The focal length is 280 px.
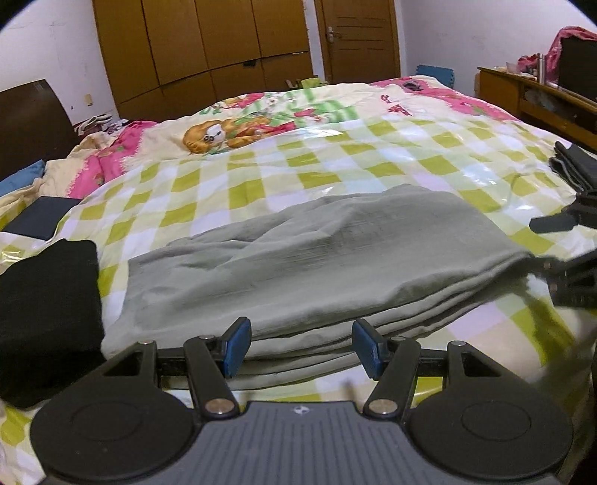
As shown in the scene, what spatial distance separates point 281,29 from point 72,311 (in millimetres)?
2329

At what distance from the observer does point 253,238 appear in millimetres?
280

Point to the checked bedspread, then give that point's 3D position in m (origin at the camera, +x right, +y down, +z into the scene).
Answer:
(298, 160), at (-0.004, -0.184, 0.496)

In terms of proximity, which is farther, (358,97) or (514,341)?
(358,97)

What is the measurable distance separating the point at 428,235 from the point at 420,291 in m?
0.08

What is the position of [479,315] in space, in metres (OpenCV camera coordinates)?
(0.148, 0.047, 0.193)

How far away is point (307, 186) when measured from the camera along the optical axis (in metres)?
0.38

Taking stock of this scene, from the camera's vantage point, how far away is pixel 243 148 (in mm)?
603

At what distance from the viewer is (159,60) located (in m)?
1.55

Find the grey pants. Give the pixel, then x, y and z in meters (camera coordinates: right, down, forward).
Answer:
[317, 257], at (0.014, -0.002, 0.236)

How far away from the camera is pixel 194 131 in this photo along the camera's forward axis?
0.72 metres

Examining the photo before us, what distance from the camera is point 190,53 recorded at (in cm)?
158.1

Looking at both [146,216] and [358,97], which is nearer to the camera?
[146,216]

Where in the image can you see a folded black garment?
[44, 309]

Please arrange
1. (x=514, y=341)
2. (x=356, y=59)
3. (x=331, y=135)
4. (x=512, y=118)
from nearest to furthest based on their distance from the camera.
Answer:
(x=514, y=341) < (x=331, y=135) < (x=512, y=118) < (x=356, y=59)

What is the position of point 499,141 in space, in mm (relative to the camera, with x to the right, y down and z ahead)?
(460, -273, 480)

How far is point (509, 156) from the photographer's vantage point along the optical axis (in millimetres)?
428

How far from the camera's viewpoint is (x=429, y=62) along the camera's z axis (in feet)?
6.65

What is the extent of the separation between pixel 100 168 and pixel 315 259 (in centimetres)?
81.4

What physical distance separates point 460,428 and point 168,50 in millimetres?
2442

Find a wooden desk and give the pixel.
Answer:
[537, 93]
